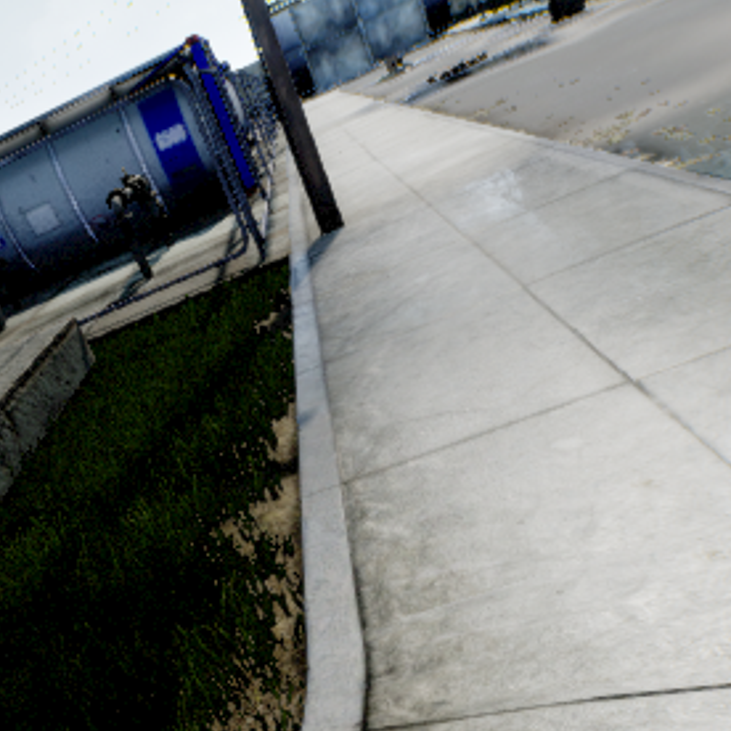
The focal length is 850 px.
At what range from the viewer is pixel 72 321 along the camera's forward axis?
27.8ft

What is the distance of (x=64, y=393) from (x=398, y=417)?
166 inches

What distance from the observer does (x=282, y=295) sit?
842cm

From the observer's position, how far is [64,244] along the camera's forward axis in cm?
1769

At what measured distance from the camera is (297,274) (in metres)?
8.71

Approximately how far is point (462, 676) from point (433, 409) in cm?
204

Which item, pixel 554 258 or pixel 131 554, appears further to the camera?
pixel 554 258

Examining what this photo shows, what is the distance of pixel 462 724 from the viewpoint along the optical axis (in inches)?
90.2

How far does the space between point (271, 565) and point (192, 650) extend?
71 centimetres

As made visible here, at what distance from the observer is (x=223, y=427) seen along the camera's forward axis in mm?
5415

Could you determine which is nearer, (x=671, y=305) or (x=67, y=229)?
(x=671, y=305)

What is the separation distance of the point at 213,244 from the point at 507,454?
33.2 feet

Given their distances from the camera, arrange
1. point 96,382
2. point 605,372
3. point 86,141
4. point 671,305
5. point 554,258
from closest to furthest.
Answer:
point 605,372 < point 671,305 < point 554,258 < point 96,382 < point 86,141

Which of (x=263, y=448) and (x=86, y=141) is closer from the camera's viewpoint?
(x=263, y=448)

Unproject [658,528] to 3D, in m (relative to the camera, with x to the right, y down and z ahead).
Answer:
(0.92, 0.54, 2.87)

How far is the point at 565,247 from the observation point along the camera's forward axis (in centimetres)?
614

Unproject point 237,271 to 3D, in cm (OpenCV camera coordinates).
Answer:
(-156, -108, 1021)

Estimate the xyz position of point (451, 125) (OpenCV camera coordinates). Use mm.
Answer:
(1233, -3688, 14652)

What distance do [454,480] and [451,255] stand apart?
372 cm

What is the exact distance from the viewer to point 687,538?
9.09 ft

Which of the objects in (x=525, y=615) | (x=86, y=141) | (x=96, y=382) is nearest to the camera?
(x=525, y=615)

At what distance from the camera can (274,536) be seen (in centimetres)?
408

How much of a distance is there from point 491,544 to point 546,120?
10515 millimetres
